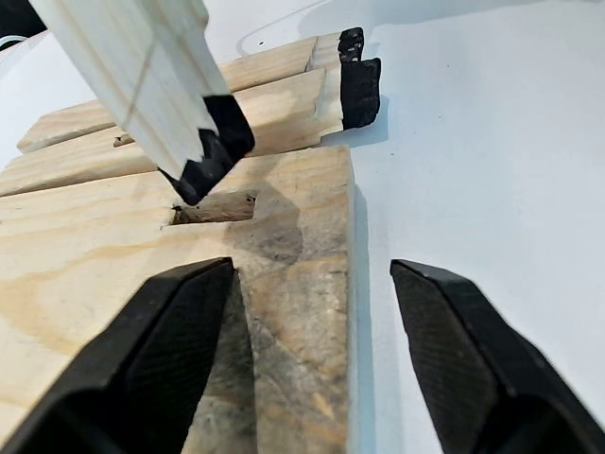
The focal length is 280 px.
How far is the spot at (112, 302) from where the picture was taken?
10.0 cm
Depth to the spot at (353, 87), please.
15.3 cm
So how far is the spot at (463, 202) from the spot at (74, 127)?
23.2 cm
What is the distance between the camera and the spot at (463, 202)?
12.7 cm
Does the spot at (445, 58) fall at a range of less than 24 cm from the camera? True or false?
true
